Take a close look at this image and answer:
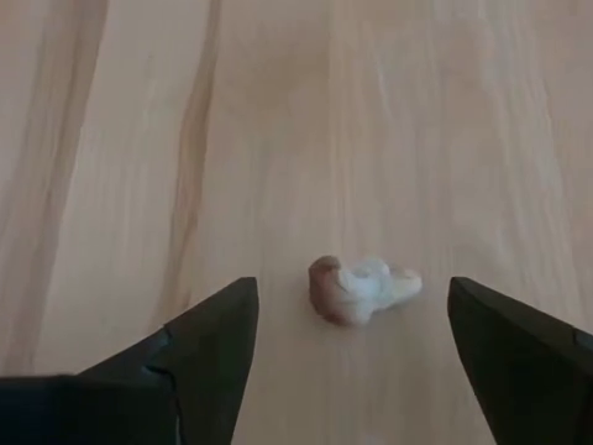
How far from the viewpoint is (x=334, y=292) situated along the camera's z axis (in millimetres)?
117

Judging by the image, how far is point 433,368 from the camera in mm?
132

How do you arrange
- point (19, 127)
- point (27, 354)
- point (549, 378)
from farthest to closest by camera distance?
point (19, 127), point (27, 354), point (549, 378)

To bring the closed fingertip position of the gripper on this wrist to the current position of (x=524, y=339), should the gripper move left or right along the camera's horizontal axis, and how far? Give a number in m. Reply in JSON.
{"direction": "right", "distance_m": 0.024}

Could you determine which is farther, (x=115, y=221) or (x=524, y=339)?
(x=115, y=221)

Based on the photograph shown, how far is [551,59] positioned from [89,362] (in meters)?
0.22

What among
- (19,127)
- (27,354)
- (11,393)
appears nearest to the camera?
(11,393)

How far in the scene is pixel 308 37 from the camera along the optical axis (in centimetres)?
17.1

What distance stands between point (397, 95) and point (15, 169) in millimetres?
148

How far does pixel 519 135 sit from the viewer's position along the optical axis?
15.9 cm

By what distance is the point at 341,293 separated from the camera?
117mm

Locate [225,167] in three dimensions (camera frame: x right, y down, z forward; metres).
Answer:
(-0.026, -0.021, 0.153)

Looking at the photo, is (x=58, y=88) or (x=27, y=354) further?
(x=58, y=88)

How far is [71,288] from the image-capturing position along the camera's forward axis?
0.14m

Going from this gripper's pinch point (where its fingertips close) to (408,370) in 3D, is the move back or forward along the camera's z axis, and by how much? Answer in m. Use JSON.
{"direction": "forward", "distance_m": 0.024}

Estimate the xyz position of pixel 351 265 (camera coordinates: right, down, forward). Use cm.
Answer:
(2.0, 1.5, 14.2)

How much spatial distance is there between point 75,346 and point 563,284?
17.1 cm

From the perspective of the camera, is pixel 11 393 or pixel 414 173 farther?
pixel 414 173

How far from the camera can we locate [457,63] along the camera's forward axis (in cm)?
16.9

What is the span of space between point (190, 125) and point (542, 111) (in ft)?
0.48

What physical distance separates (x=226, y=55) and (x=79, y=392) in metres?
0.15

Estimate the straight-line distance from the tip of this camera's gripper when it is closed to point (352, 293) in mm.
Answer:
9

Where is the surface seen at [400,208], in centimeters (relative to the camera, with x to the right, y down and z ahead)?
(4.0, -0.5, 14.9)

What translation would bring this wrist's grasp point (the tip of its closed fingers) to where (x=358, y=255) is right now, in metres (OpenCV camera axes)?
(0.006, -0.007, 0.035)

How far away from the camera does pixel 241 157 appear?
0.15 meters

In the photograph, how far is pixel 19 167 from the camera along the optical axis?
15.1 cm

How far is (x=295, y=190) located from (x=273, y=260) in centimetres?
2.7
